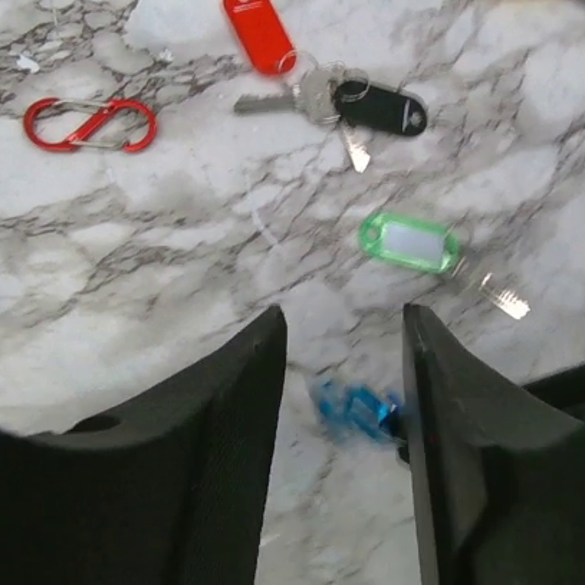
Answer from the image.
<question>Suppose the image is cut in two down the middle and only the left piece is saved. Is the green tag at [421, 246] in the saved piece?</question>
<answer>No.</answer>
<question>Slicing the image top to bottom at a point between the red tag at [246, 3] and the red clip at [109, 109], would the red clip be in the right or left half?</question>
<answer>Left.</answer>
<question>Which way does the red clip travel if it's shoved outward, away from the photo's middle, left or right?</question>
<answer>Left.</answer>
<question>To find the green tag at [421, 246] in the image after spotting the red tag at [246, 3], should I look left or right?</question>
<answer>Right.</answer>
